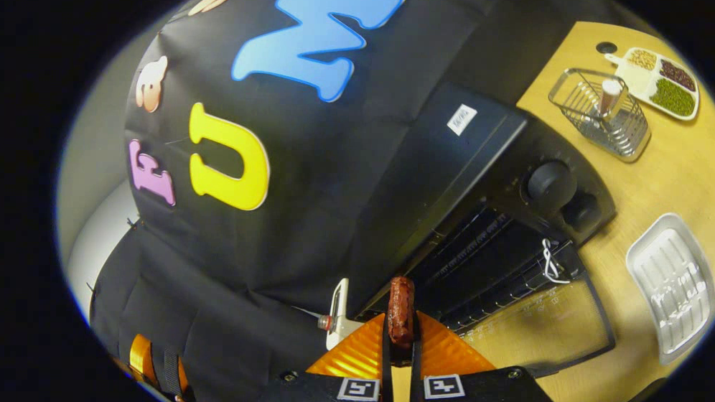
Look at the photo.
### Please tell me the depth of the point at <424, 187> as seen from the camera. (in cm)
~20.7 centimetres.

### Not the pixel distance, the real one: how far is the reddish-brown sausage at <400, 310> from the black electric oven at <502, 192>, in cm?
~10.8 centimetres.

### Compared with the reddish-brown sausage at <400, 310>, is the black electric oven at <502, 192> closer to the camera?
No.

### Under 26 centimetres from the camera, the point at <302, 74>?
No.

### How far from the camera would you say the point at <530, 251> is, in cm?
~19.5 centimetres.

